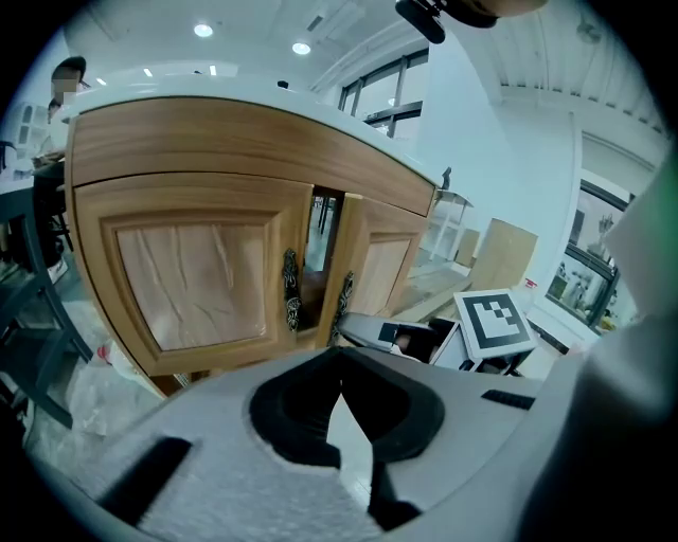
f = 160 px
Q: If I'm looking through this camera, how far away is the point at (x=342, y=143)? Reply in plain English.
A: Approximately 160 mm.
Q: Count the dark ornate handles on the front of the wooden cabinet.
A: Two
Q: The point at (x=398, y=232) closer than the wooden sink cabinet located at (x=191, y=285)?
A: no
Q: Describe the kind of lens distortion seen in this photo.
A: Strong fisheye distortion
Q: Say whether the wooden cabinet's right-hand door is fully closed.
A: No
